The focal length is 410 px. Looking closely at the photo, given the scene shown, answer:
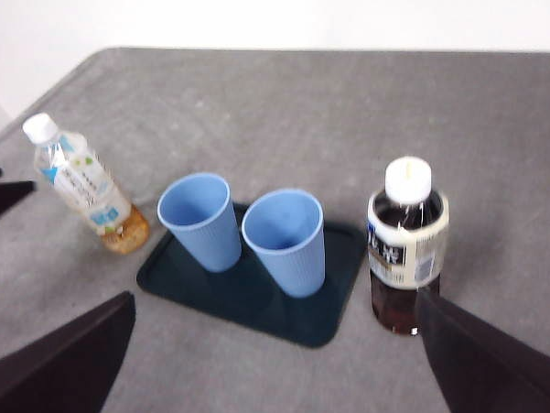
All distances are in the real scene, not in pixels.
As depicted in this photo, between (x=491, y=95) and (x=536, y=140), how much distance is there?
0.110 m

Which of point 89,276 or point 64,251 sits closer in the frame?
point 89,276

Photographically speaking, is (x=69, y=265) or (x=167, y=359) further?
(x=69, y=265)

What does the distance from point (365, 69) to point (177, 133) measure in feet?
1.158

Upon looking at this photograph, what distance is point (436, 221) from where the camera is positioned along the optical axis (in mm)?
297

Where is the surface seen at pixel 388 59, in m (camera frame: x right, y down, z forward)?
(0.203, -0.262, 0.739)

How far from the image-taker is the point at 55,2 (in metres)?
0.971

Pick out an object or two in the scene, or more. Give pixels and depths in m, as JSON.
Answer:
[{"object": "dark bottle", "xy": [404, 242], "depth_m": 0.301}, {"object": "pale bottle", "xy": [86, 187], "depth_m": 0.474}, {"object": "tray", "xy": [250, 292], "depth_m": 0.484}]

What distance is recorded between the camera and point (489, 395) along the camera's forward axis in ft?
0.286

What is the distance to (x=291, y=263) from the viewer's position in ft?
1.319

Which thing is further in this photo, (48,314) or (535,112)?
(535,112)

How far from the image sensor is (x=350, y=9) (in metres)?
0.732

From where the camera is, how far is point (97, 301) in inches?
20.67

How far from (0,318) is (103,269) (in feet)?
0.468

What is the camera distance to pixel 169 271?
0.529m

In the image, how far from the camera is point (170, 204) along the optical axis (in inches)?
18.60

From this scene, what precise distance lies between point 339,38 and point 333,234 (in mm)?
445

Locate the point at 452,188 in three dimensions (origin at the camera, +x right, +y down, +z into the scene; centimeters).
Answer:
(22.5, -2.3, 52.5)
